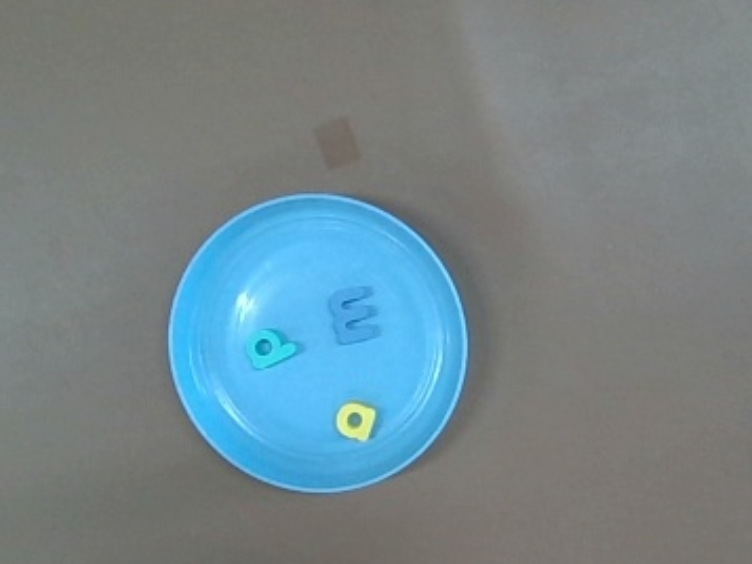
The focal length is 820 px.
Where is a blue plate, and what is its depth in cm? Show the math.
Pixel: (319, 320)
Edge pixels: (169, 343), (466, 343)
Size in pixels = 466 - 169 = 297 px
True size ≈ 19.7 cm
Depth = focal length × true size / size in pixels = 820 × 19.7 / 297 = 54.4 cm
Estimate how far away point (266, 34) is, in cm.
53.4
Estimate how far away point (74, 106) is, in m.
0.543
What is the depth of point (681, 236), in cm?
54.8
